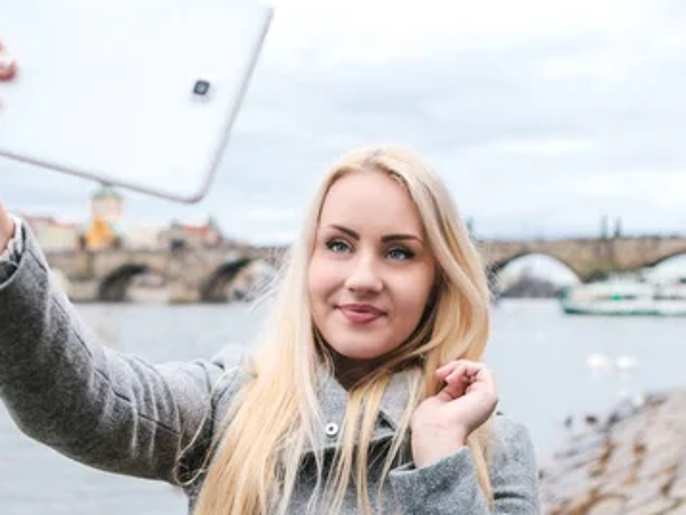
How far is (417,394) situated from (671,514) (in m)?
4.02

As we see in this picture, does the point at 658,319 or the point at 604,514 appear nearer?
the point at 604,514

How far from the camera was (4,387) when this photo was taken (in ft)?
4.15

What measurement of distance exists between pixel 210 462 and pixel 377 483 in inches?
9.8

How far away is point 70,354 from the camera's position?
4.24 ft

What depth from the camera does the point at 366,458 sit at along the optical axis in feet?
4.87

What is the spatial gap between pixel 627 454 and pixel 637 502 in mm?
2528

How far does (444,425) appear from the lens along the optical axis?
1400 millimetres

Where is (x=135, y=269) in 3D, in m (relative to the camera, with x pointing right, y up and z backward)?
(-11.68, -0.71, -62.57)

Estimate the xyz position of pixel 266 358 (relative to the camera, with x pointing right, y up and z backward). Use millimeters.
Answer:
(-112, -147, -1620)

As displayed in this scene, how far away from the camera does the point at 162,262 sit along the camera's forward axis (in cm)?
6035

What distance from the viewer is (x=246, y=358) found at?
167 centimetres

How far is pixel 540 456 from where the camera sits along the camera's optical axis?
1138 centimetres

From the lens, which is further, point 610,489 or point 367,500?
point 610,489

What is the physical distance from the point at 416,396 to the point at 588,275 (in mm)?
51746

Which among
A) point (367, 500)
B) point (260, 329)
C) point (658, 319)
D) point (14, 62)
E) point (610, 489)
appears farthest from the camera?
point (658, 319)

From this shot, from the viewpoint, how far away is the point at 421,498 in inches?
53.1

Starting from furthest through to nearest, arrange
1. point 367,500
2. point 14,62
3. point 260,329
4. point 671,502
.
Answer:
point 671,502, point 260,329, point 367,500, point 14,62

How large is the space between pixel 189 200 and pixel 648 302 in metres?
50.9

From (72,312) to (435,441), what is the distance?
47 centimetres

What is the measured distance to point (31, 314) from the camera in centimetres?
122

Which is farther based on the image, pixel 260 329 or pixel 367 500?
pixel 260 329

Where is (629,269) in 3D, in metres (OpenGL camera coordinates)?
(13.28, -0.58, -51.63)
